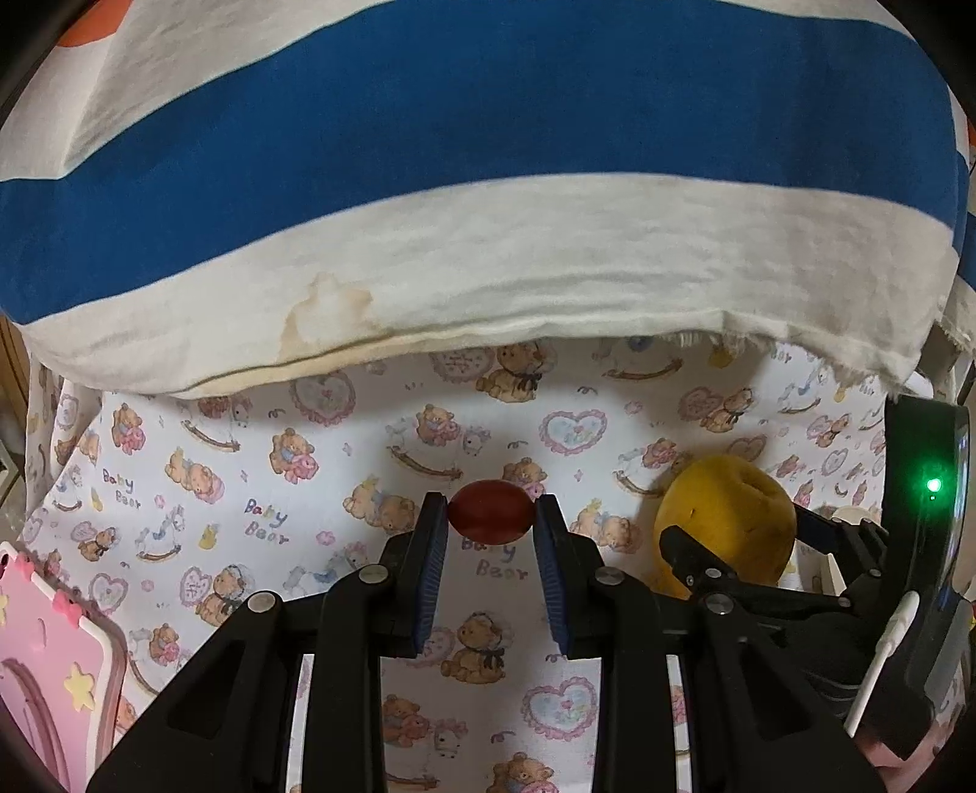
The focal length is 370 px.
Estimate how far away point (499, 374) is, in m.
0.175
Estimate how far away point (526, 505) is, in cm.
11.8
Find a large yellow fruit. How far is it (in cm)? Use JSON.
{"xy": [737, 510], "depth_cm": 14.7}
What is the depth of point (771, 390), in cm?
17.6
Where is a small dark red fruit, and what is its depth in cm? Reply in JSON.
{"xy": [489, 510], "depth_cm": 11.6}
